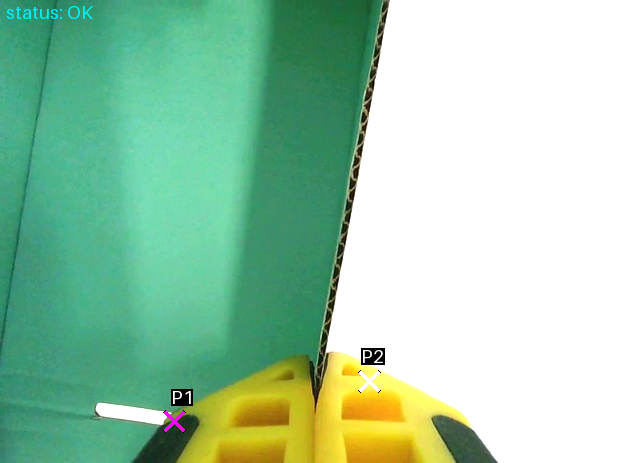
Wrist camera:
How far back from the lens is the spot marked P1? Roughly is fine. Close to 62 mm.
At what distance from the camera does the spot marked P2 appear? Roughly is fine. About 75 mm.
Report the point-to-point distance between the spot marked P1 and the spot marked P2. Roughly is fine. 37 mm
